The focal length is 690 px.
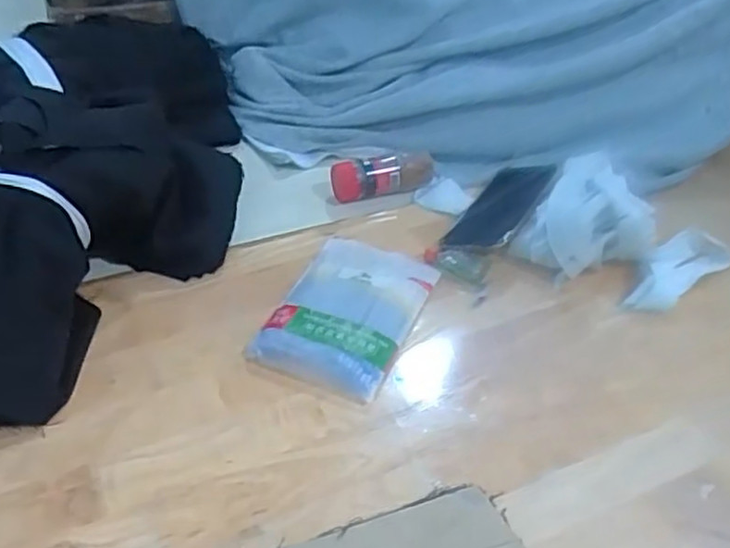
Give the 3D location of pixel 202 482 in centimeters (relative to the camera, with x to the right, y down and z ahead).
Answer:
(-11.3, 14.5, 46.5)

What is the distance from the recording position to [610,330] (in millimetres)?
597

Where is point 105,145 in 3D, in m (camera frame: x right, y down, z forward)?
(-0.226, -0.111, 0.600)

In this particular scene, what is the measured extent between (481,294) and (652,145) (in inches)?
12.38

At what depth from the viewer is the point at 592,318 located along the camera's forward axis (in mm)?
607

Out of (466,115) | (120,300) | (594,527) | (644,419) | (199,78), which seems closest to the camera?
(594,527)

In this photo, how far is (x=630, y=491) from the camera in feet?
1.55

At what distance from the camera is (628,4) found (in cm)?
80.3

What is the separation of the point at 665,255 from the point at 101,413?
1.717ft

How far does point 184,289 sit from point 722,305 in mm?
486

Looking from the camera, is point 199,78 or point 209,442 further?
point 199,78

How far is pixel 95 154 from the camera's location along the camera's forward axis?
1.936ft

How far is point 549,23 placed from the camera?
2.674 feet

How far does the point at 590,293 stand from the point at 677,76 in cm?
33.1

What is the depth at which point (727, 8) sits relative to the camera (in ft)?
2.65

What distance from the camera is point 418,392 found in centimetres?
53.3

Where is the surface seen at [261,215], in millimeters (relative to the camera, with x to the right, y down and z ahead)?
(-107, -59, 707)

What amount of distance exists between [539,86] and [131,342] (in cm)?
53.0

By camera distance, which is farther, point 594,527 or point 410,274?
point 410,274

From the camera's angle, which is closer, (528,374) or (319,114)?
(528,374)

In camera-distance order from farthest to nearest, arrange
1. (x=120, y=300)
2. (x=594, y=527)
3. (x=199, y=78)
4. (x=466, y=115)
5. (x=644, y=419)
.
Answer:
(x=199, y=78), (x=466, y=115), (x=120, y=300), (x=644, y=419), (x=594, y=527)

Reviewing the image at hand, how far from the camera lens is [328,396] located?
52.6 centimetres

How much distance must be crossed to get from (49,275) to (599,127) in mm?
614
